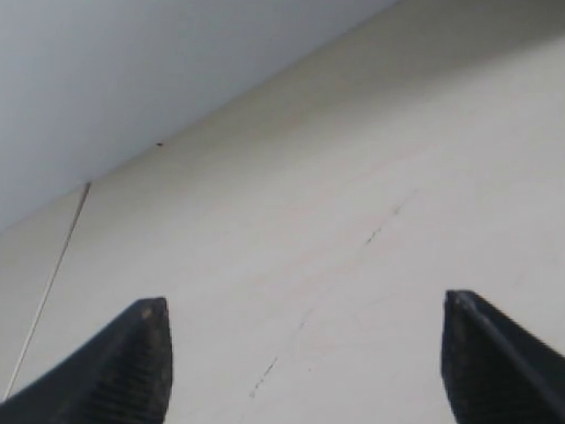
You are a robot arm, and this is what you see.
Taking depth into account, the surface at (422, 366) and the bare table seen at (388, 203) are 0.134 m apart.
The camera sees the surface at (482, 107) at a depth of 0.407 m.
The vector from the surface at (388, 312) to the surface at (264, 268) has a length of 0.121 m.
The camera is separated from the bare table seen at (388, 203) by 0.390 m.
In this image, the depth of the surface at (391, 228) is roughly 0.370 m.
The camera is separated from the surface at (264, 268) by 0.415 m.
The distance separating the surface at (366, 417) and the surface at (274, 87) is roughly 0.446 m.
